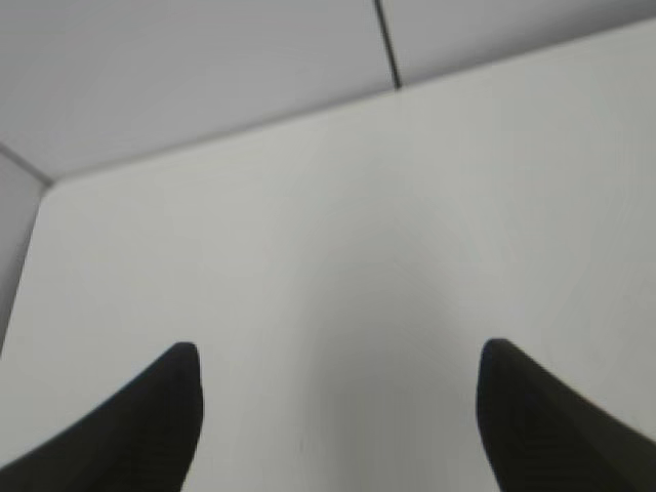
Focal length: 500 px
Operator: Does point (533, 467) appear deeper in the image than point (516, 249)?
Robot: No
Operator: If I'm looking through this camera, how far away is point (235, 297) (metres)? Roughly is fine. Just the number.
Robot: 0.40
Operator: Report the depth value at point (213, 125). (Unit: metres) Roughly is fine. Just the number.
Robot: 0.49
Operator: Under 0.6m from the camera, point (239, 62)?
Robot: Yes
Operator: Please verify whether the lens is less than 0.25m from point (497, 456).
Robot: Yes
